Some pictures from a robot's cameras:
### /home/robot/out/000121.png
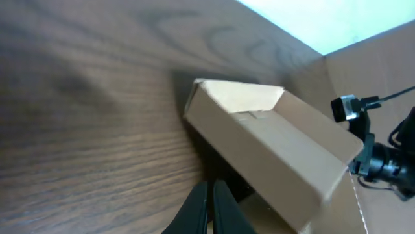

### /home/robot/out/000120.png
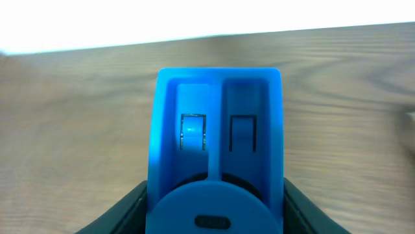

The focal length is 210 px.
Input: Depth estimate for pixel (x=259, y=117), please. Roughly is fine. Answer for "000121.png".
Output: Close to 30 cm.
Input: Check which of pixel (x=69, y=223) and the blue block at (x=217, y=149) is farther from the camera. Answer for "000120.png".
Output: Pixel (x=69, y=223), by depth.
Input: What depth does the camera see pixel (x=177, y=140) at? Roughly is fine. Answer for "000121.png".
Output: It's roughly 21 cm from the lens.
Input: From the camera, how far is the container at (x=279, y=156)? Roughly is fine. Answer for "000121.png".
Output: The container at (x=279, y=156) sits about 17 cm away.
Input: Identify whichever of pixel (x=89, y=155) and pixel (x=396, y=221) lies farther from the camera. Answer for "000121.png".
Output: It would be pixel (x=396, y=221).
